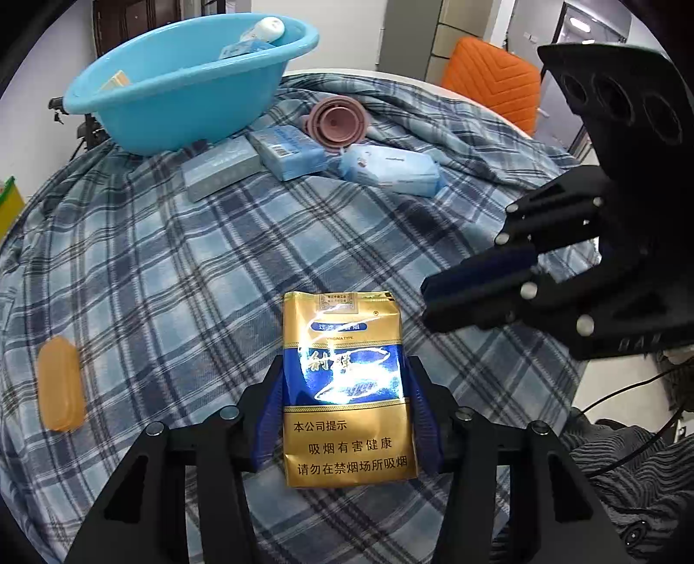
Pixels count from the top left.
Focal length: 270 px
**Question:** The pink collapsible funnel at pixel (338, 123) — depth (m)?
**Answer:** Depth: 0.214 metres.

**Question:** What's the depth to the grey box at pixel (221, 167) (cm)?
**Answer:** Roughly 17.8 centimetres.

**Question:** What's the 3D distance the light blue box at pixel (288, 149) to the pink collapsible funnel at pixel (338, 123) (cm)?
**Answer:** About 6.4 centimetres, straight-line.

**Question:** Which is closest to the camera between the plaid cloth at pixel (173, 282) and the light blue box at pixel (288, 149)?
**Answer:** the plaid cloth

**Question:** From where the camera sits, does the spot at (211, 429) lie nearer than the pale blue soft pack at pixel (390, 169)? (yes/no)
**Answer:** Yes

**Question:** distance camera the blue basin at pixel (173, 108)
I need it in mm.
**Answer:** 150 millimetres.

